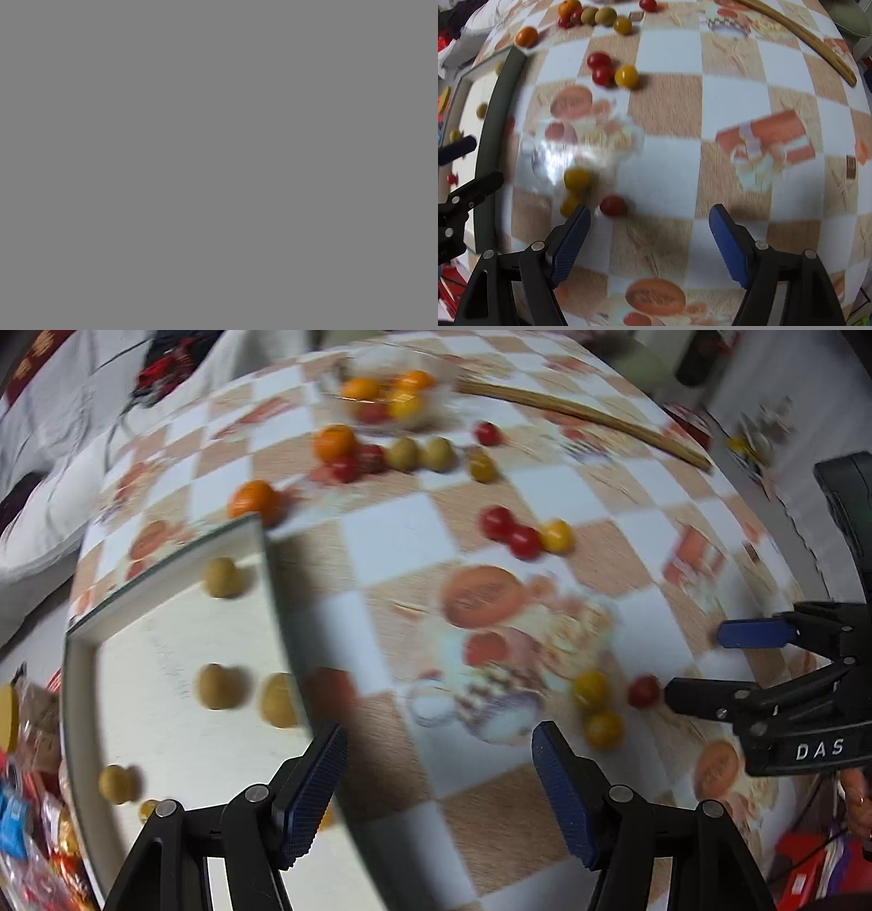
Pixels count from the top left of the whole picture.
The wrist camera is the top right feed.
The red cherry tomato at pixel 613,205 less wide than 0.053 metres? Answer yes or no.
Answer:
Yes.
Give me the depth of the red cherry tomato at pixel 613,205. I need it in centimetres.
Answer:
Approx. 13.8 centimetres.
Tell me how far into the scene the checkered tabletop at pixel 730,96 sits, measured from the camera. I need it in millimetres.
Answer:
Approx. 152 millimetres.
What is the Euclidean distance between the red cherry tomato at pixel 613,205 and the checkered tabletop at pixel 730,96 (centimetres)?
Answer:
Approx. 13.6 centimetres.
